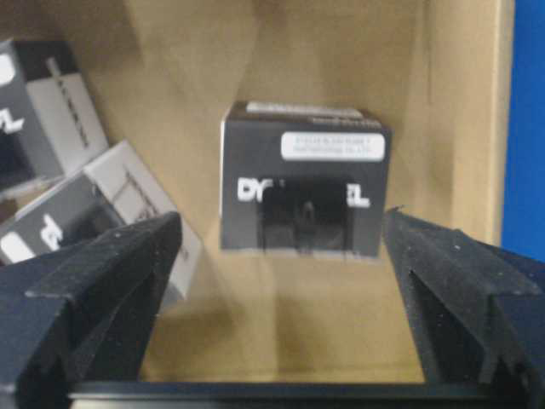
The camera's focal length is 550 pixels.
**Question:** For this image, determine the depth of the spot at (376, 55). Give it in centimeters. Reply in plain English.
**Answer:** Relative to the camera, the spot at (376, 55) sits at a depth of 23.0 cm.

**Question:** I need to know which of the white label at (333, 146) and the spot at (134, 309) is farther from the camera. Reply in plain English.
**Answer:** Checking the white label at (333, 146) against the spot at (134, 309), the farther from the camera turns out to be the white label at (333, 146).

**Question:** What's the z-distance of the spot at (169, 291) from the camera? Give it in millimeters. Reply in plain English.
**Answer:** From where the picture was taken, the spot at (169, 291) is about 205 mm away.

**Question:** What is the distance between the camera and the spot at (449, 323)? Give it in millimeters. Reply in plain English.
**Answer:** The depth of the spot at (449, 323) is 129 mm.

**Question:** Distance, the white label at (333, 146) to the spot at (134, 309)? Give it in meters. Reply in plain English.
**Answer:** Going straight from the white label at (333, 146) to the spot at (134, 309) covers 0.090 m.

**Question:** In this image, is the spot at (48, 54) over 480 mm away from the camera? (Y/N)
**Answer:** N

